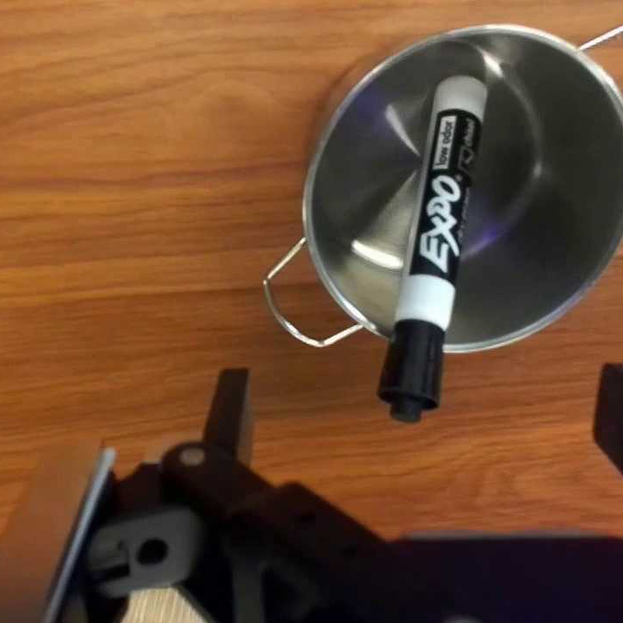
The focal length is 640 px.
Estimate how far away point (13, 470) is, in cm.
31.2
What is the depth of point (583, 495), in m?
0.326
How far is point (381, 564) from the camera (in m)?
0.080
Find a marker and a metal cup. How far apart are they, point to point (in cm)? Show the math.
Marker: pixel (442, 213), depth: about 20.8 cm
Metal cup: pixel (541, 234), depth: about 22.8 cm
Difference across the image: about 3.9 cm
Depth difference = 22.8 - 20.8 = 2.0 cm
Straight-line distance = sqrt(difference across the image^2 + depth difference^2) = sqrt(3.9^2 + 2.0^2) = 4.4 cm
